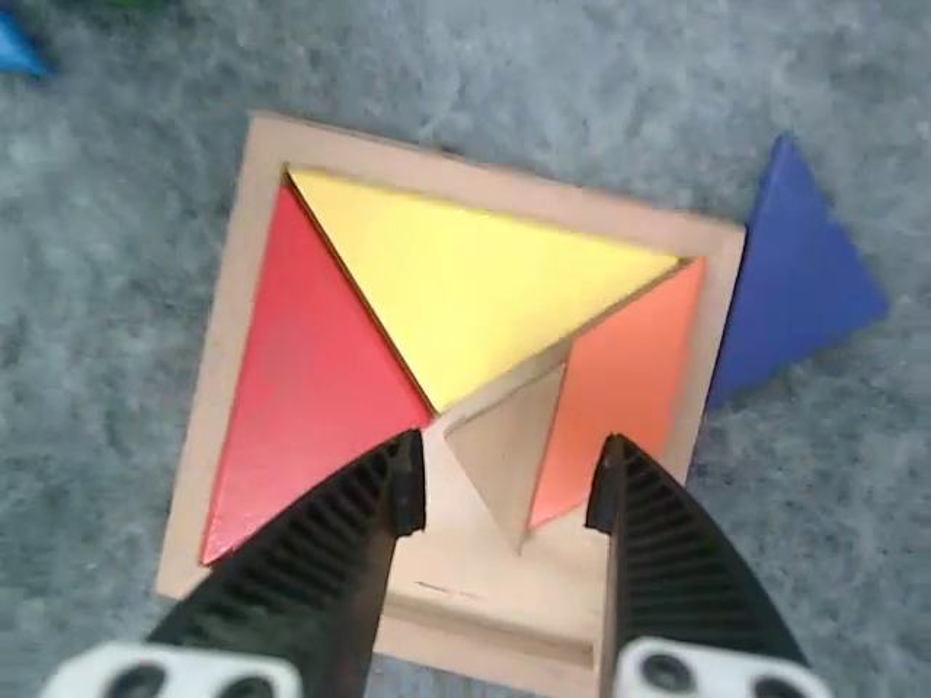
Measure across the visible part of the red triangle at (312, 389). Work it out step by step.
Actual size ≈ 4.8 cm
Endpoints: (240, 374), (428, 415)
Apparent size = √((428 − 240)² + (415 − 374)²) = 192 px
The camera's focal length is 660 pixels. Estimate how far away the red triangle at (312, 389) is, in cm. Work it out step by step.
Depth = focal length × actual size / apparent size = 660 × 4.8 / 192 = 16.5 cm
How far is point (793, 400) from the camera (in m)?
0.17
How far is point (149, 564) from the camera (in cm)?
17.6
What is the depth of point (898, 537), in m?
0.16
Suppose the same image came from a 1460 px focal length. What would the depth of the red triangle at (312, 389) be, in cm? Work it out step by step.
Depth = focal length × actual size / apparent size = 1460 × 4.8 / 192 = 36.5 cm
